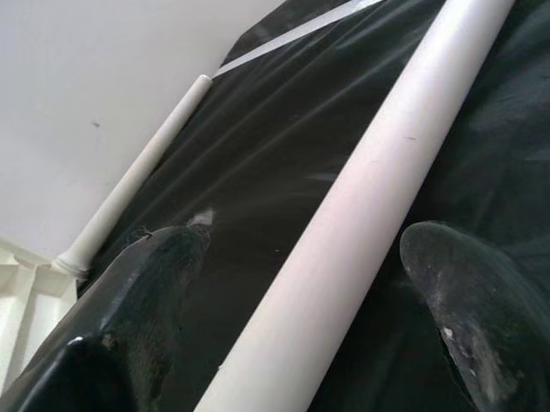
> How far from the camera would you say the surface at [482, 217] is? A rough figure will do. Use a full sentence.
The estimated depth of the surface at [482, 217] from the camera is 14 centimeters.
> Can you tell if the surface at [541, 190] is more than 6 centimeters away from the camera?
Yep.
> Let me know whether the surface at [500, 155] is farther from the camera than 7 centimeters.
Yep.
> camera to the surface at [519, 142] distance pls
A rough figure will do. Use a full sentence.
In camera coordinates, the surface at [519, 142] has a depth of 15 centimeters.
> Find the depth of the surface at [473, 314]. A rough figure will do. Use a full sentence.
The depth at the surface at [473, 314] is 7 centimeters.
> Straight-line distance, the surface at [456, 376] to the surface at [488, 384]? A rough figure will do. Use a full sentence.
The vector from the surface at [456, 376] to the surface at [488, 384] has a length of 4 centimeters.
